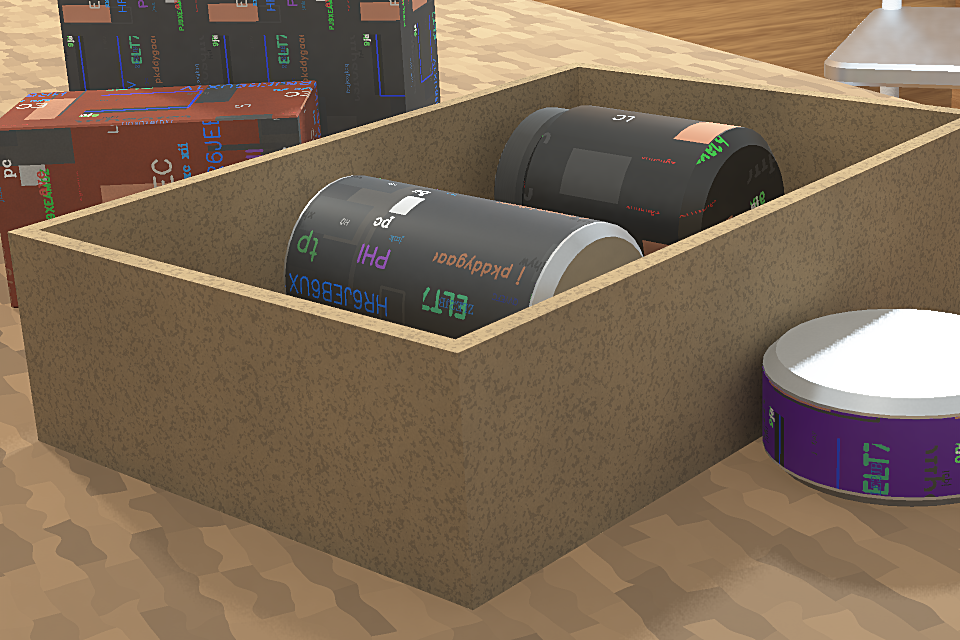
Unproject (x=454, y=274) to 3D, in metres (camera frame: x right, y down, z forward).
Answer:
(-0.008, -0.015, 0.587)

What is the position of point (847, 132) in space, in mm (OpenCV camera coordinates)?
(145, -74, 704)

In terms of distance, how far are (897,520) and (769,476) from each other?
4.7 cm

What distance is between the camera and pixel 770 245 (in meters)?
0.56

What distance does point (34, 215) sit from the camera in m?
0.73

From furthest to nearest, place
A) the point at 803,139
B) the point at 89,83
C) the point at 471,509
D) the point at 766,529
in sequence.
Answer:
1. the point at 89,83
2. the point at 803,139
3. the point at 766,529
4. the point at 471,509

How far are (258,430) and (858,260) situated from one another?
0.22 m

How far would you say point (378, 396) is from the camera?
0.48 metres

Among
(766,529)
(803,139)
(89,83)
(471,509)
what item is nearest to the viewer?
(471,509)

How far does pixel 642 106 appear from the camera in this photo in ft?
2.52

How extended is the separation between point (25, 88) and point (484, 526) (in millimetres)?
781

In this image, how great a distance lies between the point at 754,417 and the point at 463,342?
0.15 m

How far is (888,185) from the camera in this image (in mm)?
616

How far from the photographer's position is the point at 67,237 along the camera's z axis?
1.892 feet

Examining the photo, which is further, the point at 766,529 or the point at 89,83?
the point at 89,83

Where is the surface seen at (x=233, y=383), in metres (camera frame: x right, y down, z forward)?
(-0.073, 0.019, 0.528)

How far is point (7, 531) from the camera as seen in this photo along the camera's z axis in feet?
1.79

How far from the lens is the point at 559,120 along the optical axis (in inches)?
28.09

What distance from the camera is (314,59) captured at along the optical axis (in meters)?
0.80

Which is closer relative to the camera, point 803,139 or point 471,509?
point 471,509

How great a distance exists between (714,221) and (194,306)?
8.82 inches

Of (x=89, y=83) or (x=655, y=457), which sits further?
(x=89, y=83)

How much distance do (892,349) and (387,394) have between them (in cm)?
17.0
